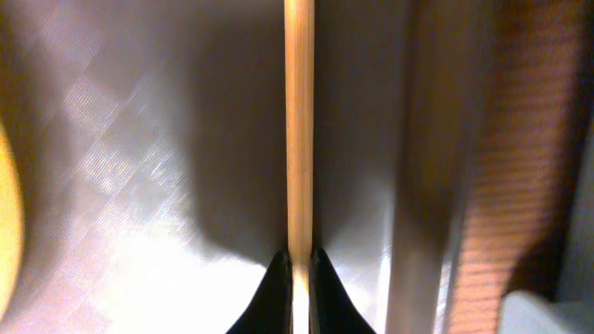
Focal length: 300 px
How far does the surface at x=25, y=122 lie from the point of view of this shot? Give it in cm.
It's 7.9 centimeters away.

What distance separates the surface at x=18, y=101 from the camera? Give it in cm.
Looks like 7.8 centimeters.

Checking: how far is the surface at x=25, y=122 from the surface at x=561, y=298? Give it in cm.
The distance is about 17.3 centimeters.

distance from the surface at x=153, y=96 to the surface at x=18, y=101? Give it in cm.
Straight line: 3.5 centimeters.

